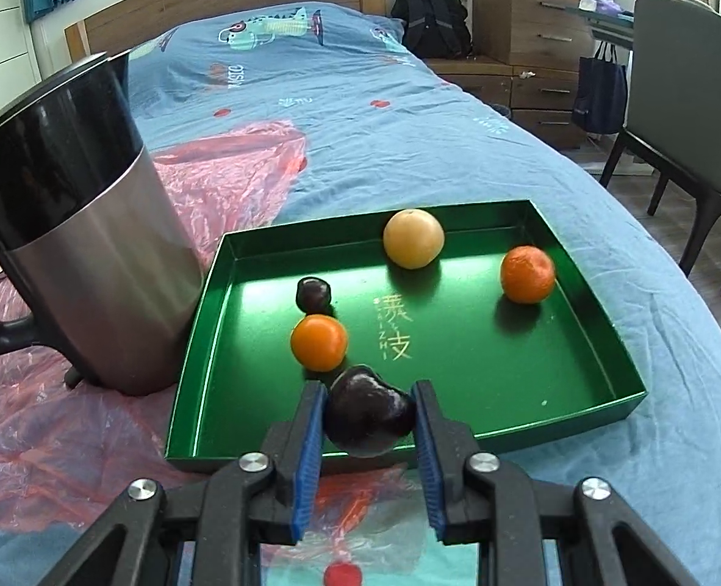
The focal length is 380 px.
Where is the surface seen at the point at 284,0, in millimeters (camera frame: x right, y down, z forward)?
(-343, -1296, 1269)

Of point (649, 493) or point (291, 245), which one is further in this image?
point (291, 245)

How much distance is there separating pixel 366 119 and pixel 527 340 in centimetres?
49.4

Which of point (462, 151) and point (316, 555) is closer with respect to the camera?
point (316, 555)

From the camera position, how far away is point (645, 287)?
26.2 cm

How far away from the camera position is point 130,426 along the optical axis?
0.222 metres

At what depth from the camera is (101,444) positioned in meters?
0.215

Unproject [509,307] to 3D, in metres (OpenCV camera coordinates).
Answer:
(0.117, 0.011, 0.280)

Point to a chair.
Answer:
(690, 129)

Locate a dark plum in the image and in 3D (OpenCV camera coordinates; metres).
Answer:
[313,293], at (-0.036, 0.001, 0.283)

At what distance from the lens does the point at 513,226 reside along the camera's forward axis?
34.8cm

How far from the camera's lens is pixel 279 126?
0.605 m

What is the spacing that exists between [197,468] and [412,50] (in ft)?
5.494

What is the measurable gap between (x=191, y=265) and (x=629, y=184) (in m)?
1.828

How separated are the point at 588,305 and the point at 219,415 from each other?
0.280 meters

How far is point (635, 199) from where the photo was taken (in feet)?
4.149

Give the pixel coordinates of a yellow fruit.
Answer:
(413, 238)

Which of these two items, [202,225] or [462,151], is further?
[462,151]

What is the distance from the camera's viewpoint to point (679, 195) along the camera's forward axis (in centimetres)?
129.9

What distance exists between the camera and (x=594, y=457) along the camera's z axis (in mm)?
181
